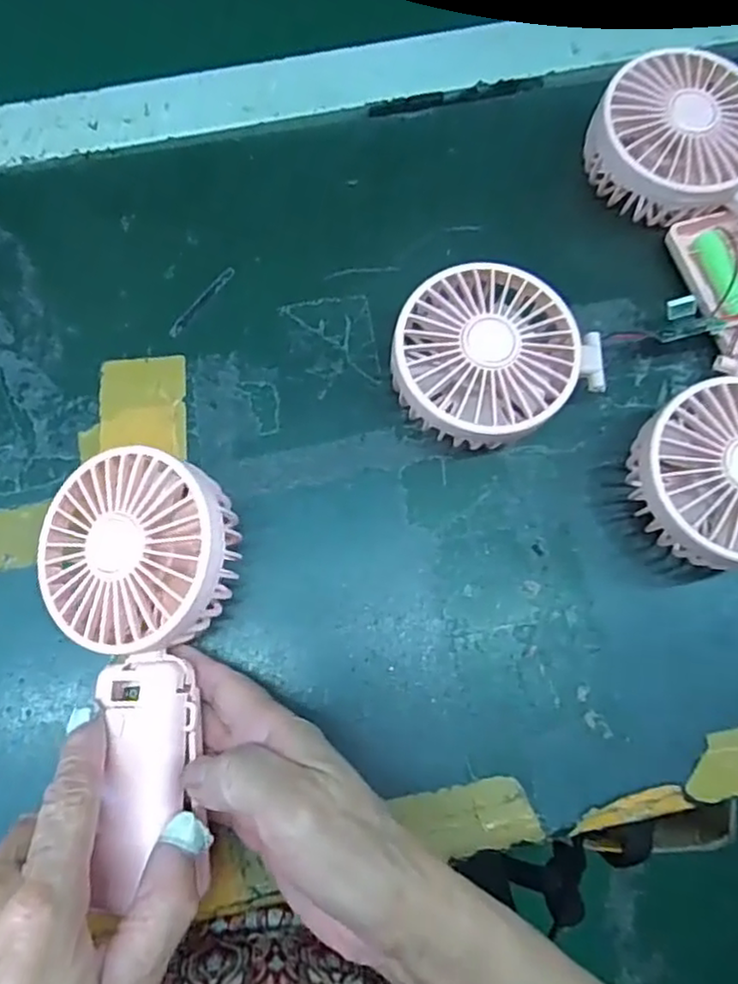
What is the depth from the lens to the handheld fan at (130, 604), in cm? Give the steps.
Edge pixels: (182, 460), (93, 909)
True span across the view ~ 18.8 cm
Apparent span = sqrt((182 - 93)**2 + (909 - 460)**2) = 458 px
Focal length ~ 670 px
Depth = focal length * true span / apparent span = 670 * 18.8 / 458 = 27.5 cm
